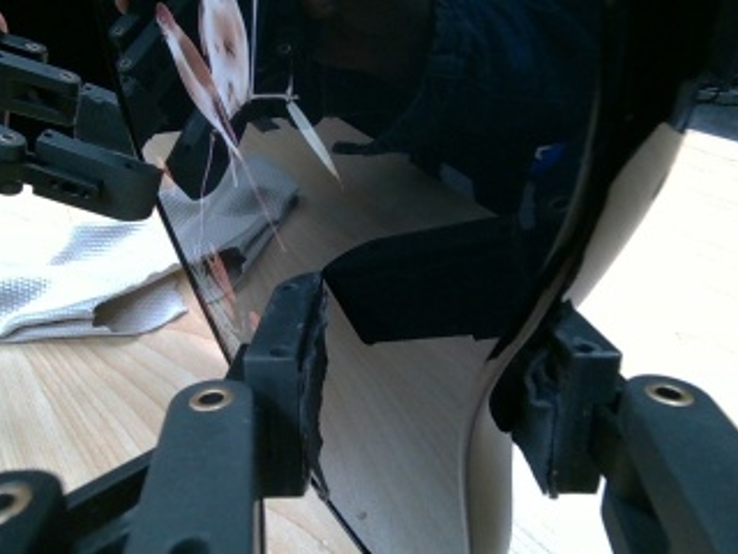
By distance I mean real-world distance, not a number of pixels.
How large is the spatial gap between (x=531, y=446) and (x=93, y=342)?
0.276 m

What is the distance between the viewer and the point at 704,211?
297mm

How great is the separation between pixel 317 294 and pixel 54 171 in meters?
0.130

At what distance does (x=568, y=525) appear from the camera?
0.186 meters

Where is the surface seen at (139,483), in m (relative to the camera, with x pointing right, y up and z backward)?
(-0.029, -0.026, -0.062)

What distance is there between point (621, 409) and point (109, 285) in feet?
0.954

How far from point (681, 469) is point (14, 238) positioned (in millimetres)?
440

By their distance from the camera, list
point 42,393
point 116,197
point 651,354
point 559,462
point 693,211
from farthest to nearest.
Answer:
point 693,211
point 42,393
point 651,354
point 116,197
point 559,462

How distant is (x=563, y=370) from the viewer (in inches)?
2.96

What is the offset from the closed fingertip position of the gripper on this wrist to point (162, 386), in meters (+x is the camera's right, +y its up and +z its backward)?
(-0.115, -0.050, -0.145)

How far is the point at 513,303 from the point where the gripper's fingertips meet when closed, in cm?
4.3

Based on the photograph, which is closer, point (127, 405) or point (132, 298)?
point (127, 405)

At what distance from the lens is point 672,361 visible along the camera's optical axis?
0.229 meters

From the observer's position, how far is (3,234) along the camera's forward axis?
38.0 cm

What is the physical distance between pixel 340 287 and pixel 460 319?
27mm

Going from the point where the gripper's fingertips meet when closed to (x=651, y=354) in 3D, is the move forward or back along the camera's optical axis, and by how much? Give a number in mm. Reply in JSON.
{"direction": "forward", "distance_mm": 121}

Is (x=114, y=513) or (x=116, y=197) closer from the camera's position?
(x=114, y=513)

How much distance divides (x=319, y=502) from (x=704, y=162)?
1.050 feet

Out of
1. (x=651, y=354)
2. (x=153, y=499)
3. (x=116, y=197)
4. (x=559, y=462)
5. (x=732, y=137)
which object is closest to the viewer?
(x=153, y=499)

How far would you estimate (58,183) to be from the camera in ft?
0.568

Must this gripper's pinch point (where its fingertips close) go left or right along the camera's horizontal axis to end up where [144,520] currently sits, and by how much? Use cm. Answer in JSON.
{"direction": "left", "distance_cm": 3.1}

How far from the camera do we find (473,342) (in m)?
0.079

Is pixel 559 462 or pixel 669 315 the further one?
pixel 669 315

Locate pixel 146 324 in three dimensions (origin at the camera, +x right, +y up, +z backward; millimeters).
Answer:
(-128, -27, -288)

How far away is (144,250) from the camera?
0.336 m

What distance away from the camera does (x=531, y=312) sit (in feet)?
0.232

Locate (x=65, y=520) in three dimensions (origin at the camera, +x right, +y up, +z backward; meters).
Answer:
(-0.034, -0.027, -0.056)
